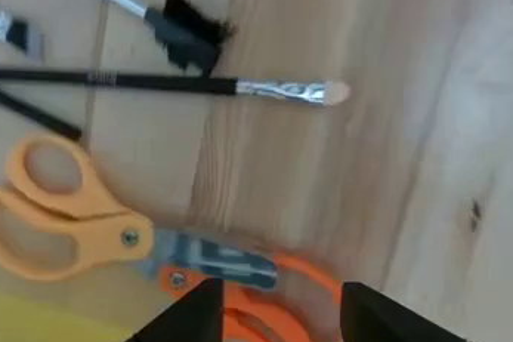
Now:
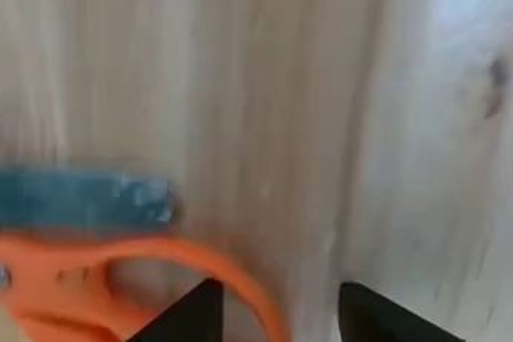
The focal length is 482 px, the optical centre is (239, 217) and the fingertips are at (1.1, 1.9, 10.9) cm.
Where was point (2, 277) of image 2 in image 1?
[180, 280]
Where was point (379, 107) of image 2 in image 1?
[412, 217]
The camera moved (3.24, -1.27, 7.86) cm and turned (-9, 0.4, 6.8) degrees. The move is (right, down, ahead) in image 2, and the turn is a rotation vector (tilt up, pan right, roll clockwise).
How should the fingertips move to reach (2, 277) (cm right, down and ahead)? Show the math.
In image 1: (180, 280)
Lens distortion: small
Without the rotation = (180, 280) rotated by (9, -0.4, -6.8) degrees = (180, 211)
Disparity in x = 180 - 2 = 178 px
Pixels from centre = 180 - 239 = -59 px
Depth = (focal length * move right - pixels from centre * move ahead) / disparity = (482 * 3.24 - (-59) * 7.86) / 178 = (1561.68 - (-463.74)) / 178 = 2025.42 / 178 = 11.4 cm
Right of the camera = (x - centre x) * depth / focal length = (2 - 239) * 11.4 / 482 = -5.6 cm
Down from the camera = (y - centre y) * depth / focal length = (277 - 217) * 11.4 / 482 = 1.4 cm
From the fingertips = (right, down, depth) - fingertips = (-5.6, 1.4, 11.4) - (1.1, 1.9, 10.9) = (-6.7, -0.5, 0.5) cm
Between the fingers? no
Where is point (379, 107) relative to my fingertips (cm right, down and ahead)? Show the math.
In image 1: (412, 217)
Lens distortion: small
Without the rotation = (412, 217) rotated by (9, -0.4, -6.8) degrees = (405, 120)
Disparity in x = 405 - 379 = 26 px
Pixels from centre = 405 - 239 = 166 px
Depth = (focal length * move right - pixels from centre * move ahead) / disparity = (482 * 3.24 - 166 * 7.86) / 26 = (1561.68 - 1304.76) / 26 = 256.92 / 26 = 9.9 cm
Right of the camera = (x - centre x) * depth / focal length = (379 - 239) * 9.9 / 482 = 2.9 cm
Down from the camera = (y - centre y) * depth / focal length = (107 - 217) * 9.9 / 482 = -2.3 cm
From the fingertips = (right, down, depth) - fingertips = (2.9, -2.3, 9.9) - (1.1, 1.9, 10.9) = (1.8, -4.2, -1.0) cm
Between the fingers? no
